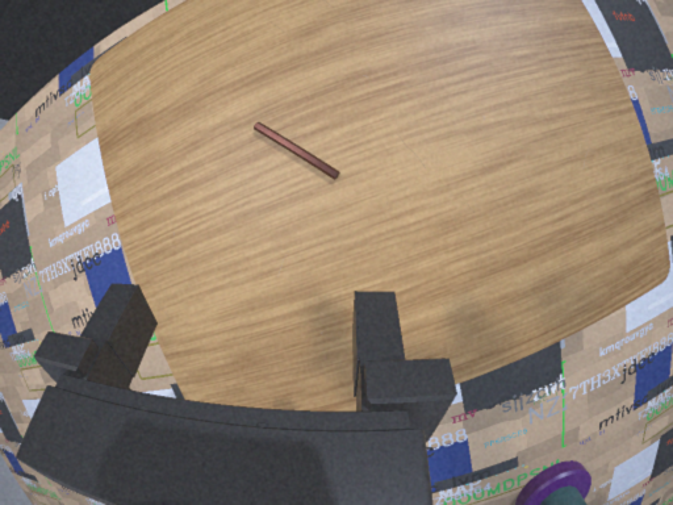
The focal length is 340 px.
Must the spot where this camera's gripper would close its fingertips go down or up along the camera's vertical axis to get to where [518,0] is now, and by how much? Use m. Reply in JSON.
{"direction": "up", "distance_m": 0.248}

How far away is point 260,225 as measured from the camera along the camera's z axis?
0.845 ft

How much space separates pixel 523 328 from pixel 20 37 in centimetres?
94.9

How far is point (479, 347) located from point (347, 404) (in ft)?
0.39

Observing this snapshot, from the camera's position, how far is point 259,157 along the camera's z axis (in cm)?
25.2

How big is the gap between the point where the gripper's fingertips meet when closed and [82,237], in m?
0.28

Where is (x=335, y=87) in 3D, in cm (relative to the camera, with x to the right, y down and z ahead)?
(-0.1, -12.7, 24.1)

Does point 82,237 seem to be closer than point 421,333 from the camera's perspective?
No

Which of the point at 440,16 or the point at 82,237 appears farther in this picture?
the point at 82,237

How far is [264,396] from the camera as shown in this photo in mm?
273

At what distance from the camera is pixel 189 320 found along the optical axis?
0.27 meters

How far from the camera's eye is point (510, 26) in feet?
0.72

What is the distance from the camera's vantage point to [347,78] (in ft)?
0.79

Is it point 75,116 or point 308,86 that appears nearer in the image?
point 308,86

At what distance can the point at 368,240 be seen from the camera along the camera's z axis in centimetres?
25.1

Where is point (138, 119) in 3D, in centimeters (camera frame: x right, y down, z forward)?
(-18.2, -12.3, 25.9)

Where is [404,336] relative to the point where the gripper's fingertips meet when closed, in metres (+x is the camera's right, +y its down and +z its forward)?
(0.087, 0.044, 0.135)

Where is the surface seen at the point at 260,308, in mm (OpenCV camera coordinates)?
(-60, 45, 264)

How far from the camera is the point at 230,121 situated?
25.1 centimetres

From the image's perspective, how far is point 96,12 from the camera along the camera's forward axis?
1.459ft

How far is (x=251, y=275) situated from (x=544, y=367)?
0.864 ft

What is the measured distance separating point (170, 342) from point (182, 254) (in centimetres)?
8.4

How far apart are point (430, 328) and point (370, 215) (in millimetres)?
99

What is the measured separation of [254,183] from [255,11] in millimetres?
158

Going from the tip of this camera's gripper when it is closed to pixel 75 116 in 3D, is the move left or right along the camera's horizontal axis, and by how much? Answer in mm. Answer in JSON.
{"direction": "left", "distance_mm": 243}
